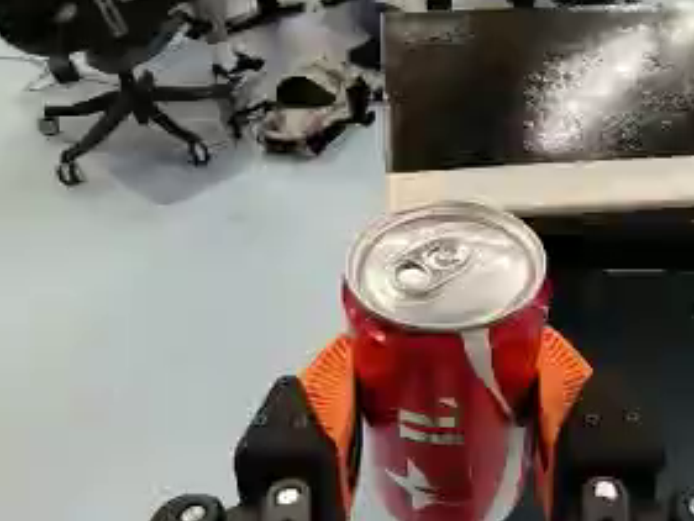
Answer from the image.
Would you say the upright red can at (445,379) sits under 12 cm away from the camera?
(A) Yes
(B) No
B
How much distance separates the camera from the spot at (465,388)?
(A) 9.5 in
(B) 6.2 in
B
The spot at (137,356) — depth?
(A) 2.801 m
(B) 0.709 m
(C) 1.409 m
C
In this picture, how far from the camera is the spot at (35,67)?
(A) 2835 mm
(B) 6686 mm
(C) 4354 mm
A
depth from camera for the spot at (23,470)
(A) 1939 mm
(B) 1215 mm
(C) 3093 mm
B
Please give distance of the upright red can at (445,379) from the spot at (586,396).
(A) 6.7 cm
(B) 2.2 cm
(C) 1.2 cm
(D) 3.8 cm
D
